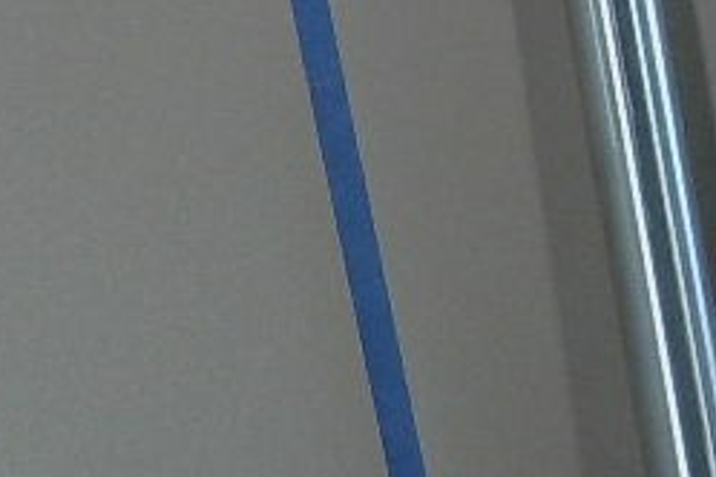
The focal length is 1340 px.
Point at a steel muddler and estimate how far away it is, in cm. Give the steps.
Pixel: (659, 239)
Edge pixels: (613, 251), (709, 237)
Size in the image = sqrt((709 - 613)^2 + (251 - 237)^2) = 97 px
Real size: about 2.5 cm
Depth = focal length * real size / size in the image = 1340 * 2.5 / 97 = 34.5 cm
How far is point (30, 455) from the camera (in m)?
0.360
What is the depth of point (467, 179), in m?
0.358
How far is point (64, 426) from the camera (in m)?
0.359
